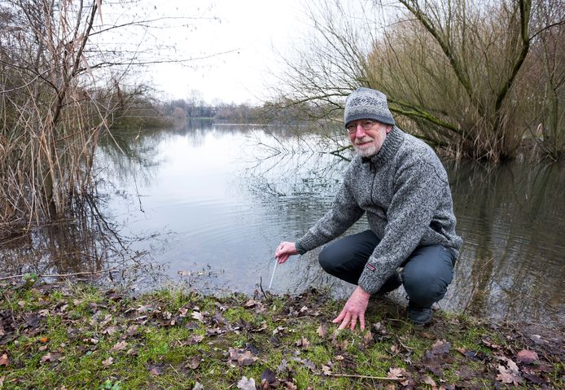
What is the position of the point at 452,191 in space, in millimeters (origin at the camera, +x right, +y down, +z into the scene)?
(4332, -83, 9125)

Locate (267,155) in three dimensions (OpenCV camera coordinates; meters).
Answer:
(-0.76, -2.02, 18.06)

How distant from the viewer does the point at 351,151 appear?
56.1 ft

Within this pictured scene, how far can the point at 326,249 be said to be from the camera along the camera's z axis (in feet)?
10.4

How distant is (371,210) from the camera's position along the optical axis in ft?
9.30

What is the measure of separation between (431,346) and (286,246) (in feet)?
4.38

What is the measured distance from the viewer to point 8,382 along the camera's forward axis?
204 cm

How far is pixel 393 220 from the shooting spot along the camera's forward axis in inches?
97.7

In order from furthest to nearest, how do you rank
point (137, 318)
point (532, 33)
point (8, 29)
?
1. point (532, 33)
2. point (8, 29)
3. point (137, 318)

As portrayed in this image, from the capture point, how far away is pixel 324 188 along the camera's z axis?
935 cm

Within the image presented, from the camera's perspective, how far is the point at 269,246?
16.8 feet

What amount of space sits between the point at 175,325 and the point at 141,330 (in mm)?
247

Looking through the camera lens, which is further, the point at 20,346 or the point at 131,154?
the point at 131,154

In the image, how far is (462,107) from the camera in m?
12.9

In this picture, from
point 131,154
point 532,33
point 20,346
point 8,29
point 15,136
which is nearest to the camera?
point 20,346

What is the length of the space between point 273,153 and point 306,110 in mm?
5649

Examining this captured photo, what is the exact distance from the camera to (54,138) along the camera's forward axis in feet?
18.2

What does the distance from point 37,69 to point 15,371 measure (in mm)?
4131

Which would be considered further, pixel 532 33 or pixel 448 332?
pixel 532 33

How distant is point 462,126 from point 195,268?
12801 mm

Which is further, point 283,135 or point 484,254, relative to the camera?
point 283,135

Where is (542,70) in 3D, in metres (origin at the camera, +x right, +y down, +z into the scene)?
(9.42, -4.51, 12.95)

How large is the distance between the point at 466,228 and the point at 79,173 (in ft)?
23.2
